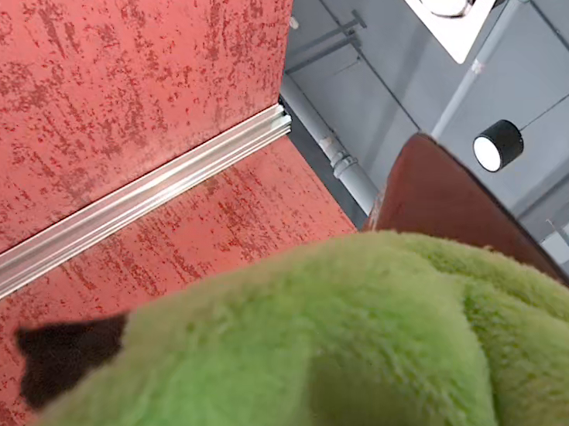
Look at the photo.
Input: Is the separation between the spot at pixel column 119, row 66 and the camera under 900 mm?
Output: yes
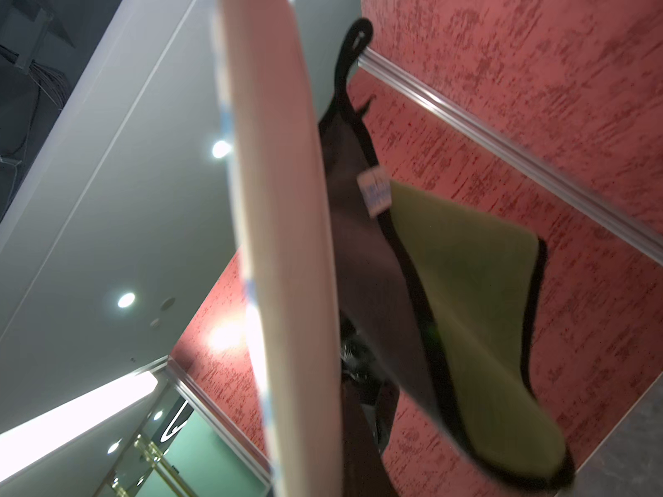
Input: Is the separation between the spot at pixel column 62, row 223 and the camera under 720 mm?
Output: no
